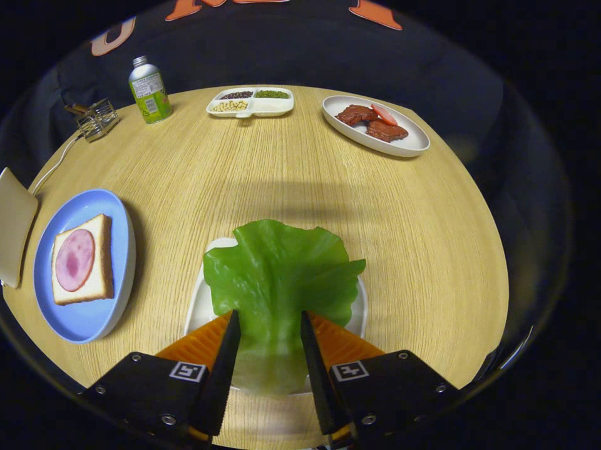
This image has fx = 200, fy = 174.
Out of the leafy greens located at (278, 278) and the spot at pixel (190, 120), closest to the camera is the leafy greens located at (278, 278).
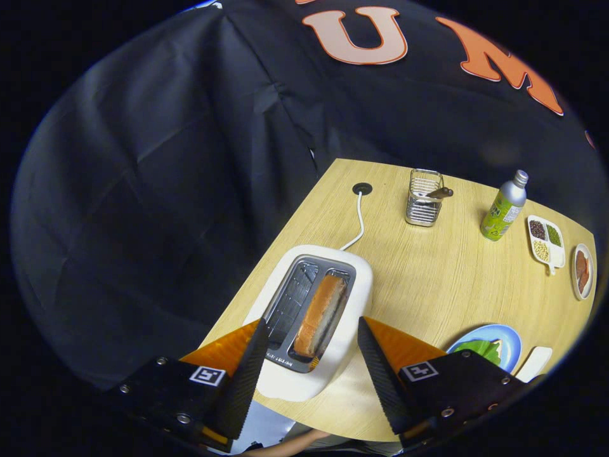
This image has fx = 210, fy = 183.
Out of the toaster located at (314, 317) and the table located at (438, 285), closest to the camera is the toaster.
